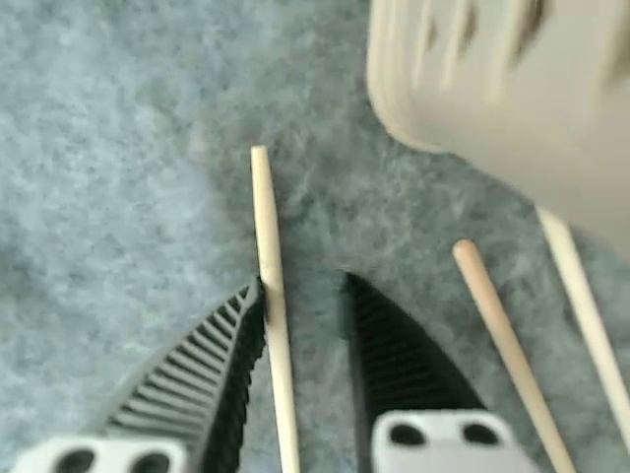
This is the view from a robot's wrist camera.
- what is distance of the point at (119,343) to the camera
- ~124 mm
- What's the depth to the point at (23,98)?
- ~104 mm
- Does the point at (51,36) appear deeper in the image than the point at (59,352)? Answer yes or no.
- no
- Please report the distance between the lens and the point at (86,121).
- ~106 mm
